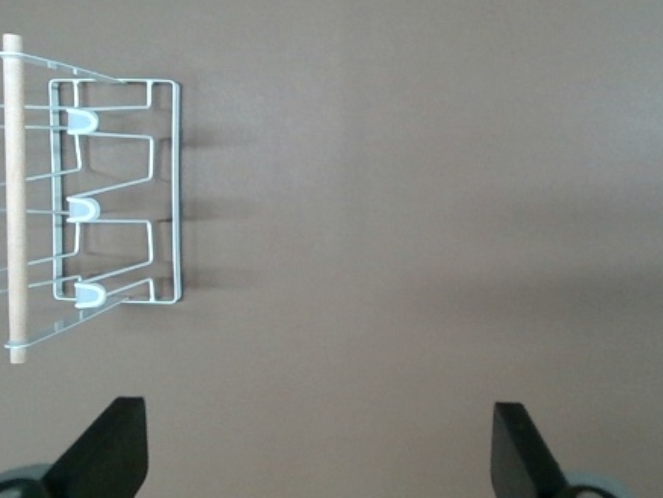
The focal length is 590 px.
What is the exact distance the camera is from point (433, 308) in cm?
59.5

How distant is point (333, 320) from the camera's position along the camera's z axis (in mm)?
608

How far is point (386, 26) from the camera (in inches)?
22.10

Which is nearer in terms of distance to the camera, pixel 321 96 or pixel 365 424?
pixel 321 96

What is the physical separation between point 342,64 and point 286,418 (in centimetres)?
36.9

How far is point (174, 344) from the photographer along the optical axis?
629 millimetres

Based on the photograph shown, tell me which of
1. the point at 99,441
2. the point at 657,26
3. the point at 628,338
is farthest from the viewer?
the point at 628,338

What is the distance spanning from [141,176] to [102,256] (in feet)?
0.311

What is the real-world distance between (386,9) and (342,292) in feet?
0.935

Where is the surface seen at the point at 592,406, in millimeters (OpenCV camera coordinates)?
(265, 160, 593)

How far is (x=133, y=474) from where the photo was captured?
0.496ft

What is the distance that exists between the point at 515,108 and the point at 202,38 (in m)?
0.319

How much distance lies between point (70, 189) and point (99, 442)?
1.777ft

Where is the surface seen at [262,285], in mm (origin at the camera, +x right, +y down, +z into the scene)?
(-70, 37, 611)

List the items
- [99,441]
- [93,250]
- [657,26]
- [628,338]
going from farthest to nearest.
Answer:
1. [93,250]
2. [628,338]
3. [657,26]
4. [99,441]

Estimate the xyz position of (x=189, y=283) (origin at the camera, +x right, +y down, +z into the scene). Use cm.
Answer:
(-14.6, 3.5, 61.9)

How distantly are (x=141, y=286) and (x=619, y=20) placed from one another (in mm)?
547

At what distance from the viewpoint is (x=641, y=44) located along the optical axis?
0.539 m

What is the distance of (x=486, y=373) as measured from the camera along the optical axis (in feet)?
1.965

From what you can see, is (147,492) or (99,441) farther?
(147,492)

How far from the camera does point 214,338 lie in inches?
24.56

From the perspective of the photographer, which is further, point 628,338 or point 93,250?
point 93,250

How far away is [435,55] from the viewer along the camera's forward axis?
22.05 inches
